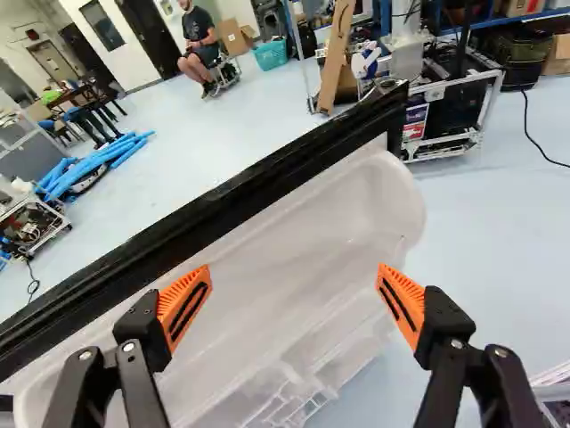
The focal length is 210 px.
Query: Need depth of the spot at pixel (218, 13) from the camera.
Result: about 4.83 m
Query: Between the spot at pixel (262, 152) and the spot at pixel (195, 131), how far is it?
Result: about 1.42 m
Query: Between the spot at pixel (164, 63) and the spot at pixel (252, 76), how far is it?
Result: about 3.48 m
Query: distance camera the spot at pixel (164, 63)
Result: about 5.43 m
